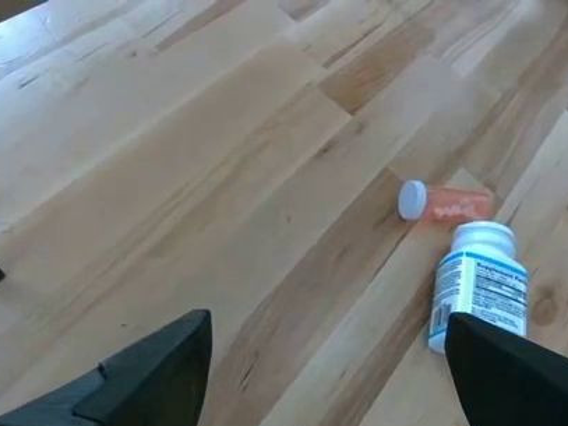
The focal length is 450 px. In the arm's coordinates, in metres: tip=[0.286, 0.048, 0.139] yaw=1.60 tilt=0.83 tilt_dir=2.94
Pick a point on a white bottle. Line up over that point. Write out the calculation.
White bottle: pixel (482, 278)
Spot straight below the gripper: (250, 410)
Gap right in the picture ≈ 0.130 m
Gap up in the picture ≈ 0.073 m
Picture right, in the arm's axes = (cos(yaw), sin(yaw)) = (cos(1.60), sin(1.60)) = (-0.029, 1.000)
Picture up, in the arm's axes = (-sin(yaw), cos(yaw)) = (-1.000, -0.029)
Move = gap right · picture right + gap up · picture up = 0.130 · (-0.029, 1.000) + 0.073 · (-1.000, -0.029) = (-0.077, 0.128) m
New position = tip + move = (0.286, 0.048) + (-0.077, 0.128) = (0.209, 0.176) m
Distance to move = √((-0.077)² + 0.128²) = 0.149 m
Lined up before moving (within 0.02 m)? 0.149 ≥ 0.02, so no
